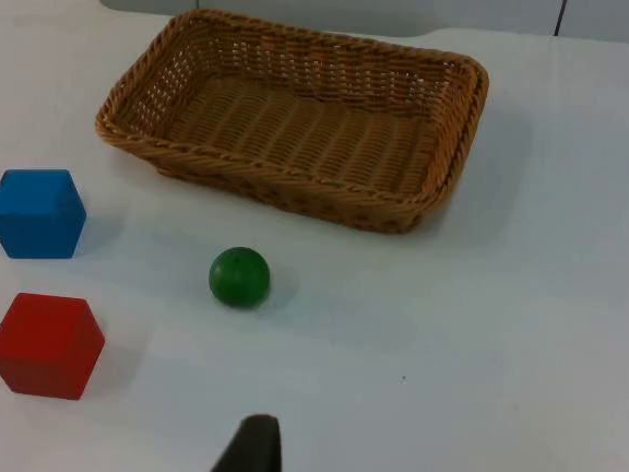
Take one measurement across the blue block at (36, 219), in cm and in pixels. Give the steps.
Actual size ~ 6.7 cm
Edges: (36, 170), (36, 258)
Apparent size = 258 - 170 = 88 px
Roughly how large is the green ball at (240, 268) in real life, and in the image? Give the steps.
Actual size ~ 4.3 cm
Edges: (240, 247), (240, 307)
Apparent size = 307 - 247 = 60 px
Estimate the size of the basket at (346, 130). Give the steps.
Actual size ~ 30.2 cm
Edges: (114, 87), (468, 152)
Apparent size = sqrt((468 - 114)**2 + (152 - 87)**2) = 360 px
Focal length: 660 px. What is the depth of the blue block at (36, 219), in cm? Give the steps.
Depth = focal length * actual size / apparent size = 660 * 6.7 / 88 = 50.2 cm
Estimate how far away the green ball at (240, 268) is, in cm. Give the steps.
Depth = focal length * actual size / apparent size = 660 * 4.3 / 60 = 47.3 cm
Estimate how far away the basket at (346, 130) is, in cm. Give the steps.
Depth = focal length * actual size / apparent size = 660 * 30.2 / 360 = 55.4 cm
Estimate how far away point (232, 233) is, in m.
0.538
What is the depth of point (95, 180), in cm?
58.4
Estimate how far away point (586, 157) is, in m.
0.588
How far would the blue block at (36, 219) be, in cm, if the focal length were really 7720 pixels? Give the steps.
Depth = focal length * actual size / apparent size = 7720 * 6.7 / 88 = 587.8 cm
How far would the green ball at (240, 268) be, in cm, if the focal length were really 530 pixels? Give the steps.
Depth = focal length * actual size / apparent size = 530 * 4.3 / 60 = 38.0 cm
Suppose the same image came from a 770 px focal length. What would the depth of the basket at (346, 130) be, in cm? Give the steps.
Depth = focal length * actual size / apparent size = 770 * 30.2 / 360 = 64.6 cm
